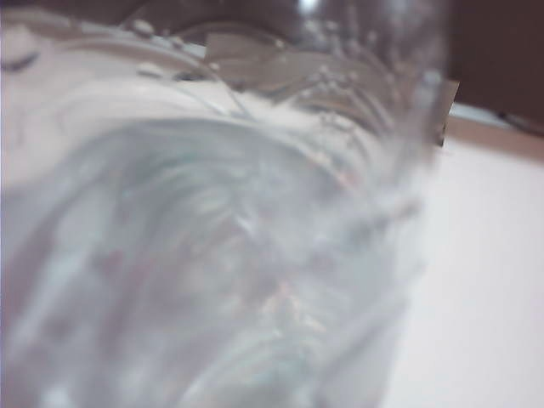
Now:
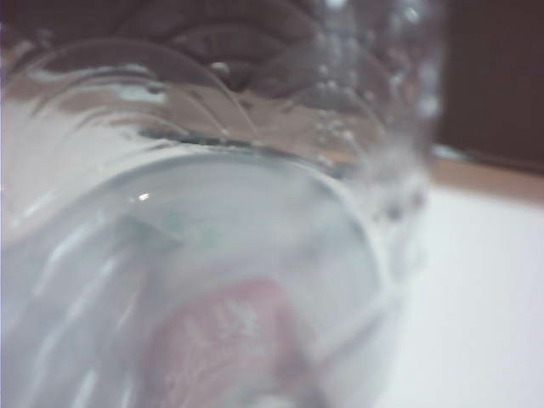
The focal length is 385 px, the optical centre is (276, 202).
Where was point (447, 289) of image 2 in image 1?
[459, 225]
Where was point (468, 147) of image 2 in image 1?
[507, 110]
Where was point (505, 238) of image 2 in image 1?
[532, 193]
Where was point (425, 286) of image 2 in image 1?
[435, 219]
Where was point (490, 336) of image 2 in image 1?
[498, 269]
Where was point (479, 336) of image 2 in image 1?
[486, 267]
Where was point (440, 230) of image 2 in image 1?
[462, 178]
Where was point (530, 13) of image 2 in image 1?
out of view
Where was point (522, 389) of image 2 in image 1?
[525, 318]
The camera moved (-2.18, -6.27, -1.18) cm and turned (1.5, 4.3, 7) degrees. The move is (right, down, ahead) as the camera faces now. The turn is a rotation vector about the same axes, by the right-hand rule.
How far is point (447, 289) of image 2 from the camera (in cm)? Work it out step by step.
Same point in image 1: (459, 225)
Lens distortion: small
Without the rotation = (459, 225) rotated by (-1.5, -4.3, -7) degrees = (427, 214)
Shift in y = 214 - 289 = -75 px
Pixels from centre = 214 - 202 = 12 px
Depth = (focal length * move down - pixels from centre * move ahead) / shift = (385 * (-6.27) - 12 * (-1.18)) / (-75) = (-2413.95 - (-14.16)) / (-75) = -2399.79 / (-75) = 32.0 cm
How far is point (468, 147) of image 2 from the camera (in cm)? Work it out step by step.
Same point in image 1: (507, 110)
Lens distortion: small
Without the rotation = (507, 110) rotated by (-1.5, -4.3, -7) degrees = (457, 100)
Shift in y = 100 - 147 = -47 px
Pixels from centre = 100 - 202 = -102 px
Depth = (focal length * move down - pixels from centre * move ahead) / shift = (385 * (-6.27) - (-102) * (-1.18)) / (-47) = (-2413.95 - 120.36) / (-47) = -2534.31 / (-47) = 53.9 cm
